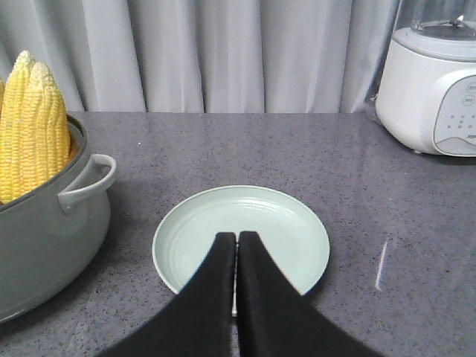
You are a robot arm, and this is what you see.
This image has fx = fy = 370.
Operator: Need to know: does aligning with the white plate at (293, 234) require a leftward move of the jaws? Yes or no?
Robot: no
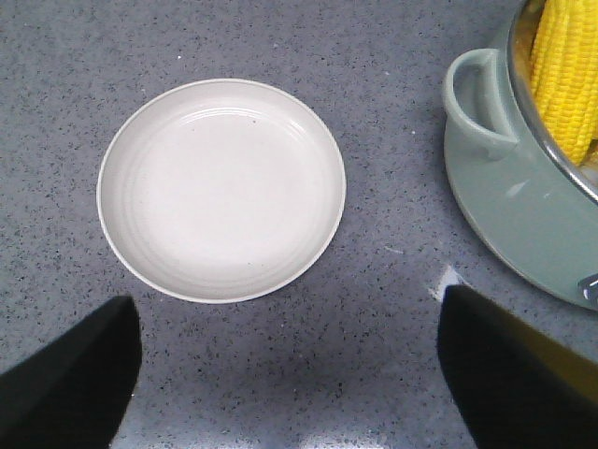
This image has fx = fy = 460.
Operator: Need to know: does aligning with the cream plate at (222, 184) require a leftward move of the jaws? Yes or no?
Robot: yes
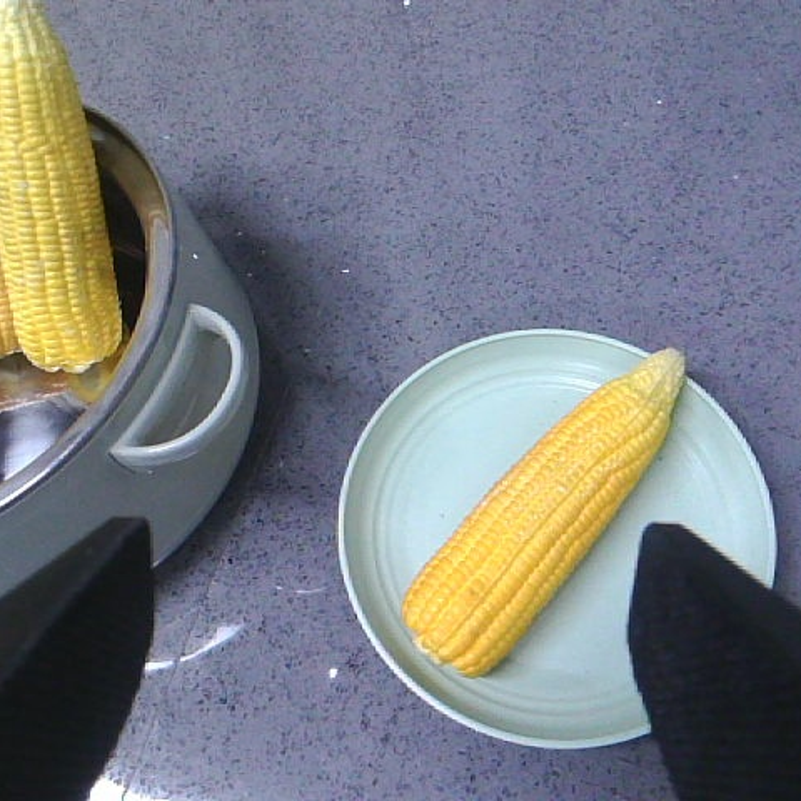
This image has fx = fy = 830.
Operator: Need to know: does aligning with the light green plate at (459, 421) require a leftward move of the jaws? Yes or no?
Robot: no
